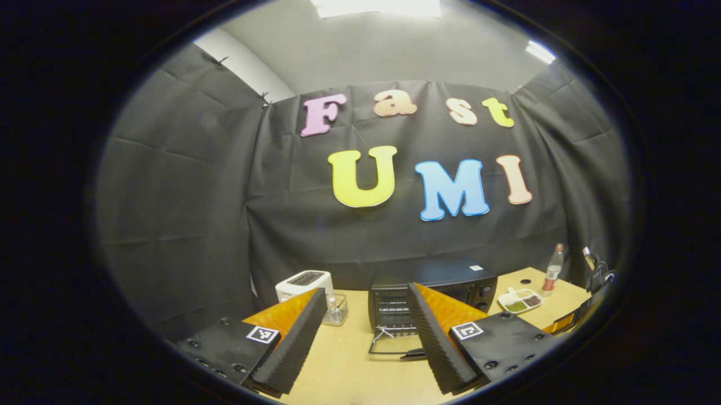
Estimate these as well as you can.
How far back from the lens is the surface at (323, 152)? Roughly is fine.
0.92 meters.
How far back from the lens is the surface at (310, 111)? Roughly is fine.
1.02 meters.
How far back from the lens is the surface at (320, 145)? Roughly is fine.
0.93 meters.
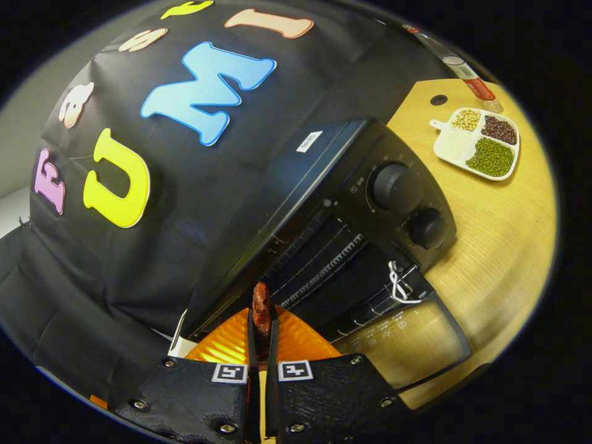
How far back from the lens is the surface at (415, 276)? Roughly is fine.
0.18 meters.
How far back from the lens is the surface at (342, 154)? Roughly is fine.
0.11 meters.
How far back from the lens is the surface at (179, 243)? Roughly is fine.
0.55 meters.
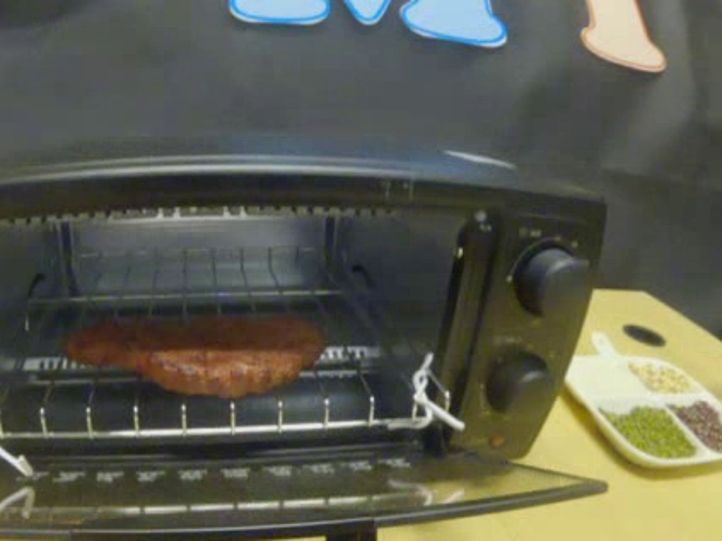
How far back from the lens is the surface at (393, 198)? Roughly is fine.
0.24 meters.
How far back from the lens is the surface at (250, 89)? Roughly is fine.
0.55 meters.
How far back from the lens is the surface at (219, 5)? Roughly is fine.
0.52 meters.
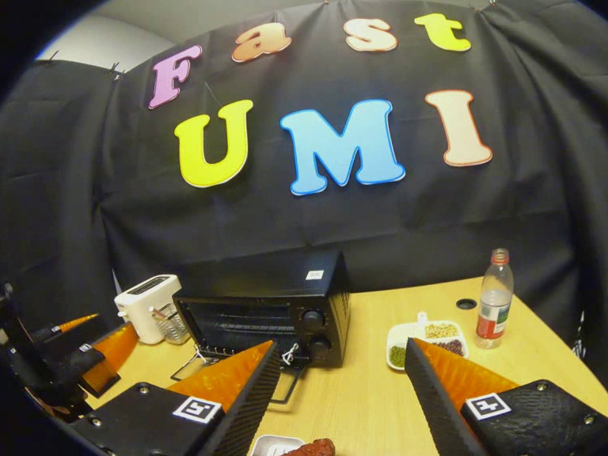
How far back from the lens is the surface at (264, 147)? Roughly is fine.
0.77 meters.
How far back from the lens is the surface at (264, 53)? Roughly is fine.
0.73 meters.
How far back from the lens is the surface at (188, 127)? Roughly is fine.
0.83 meters.
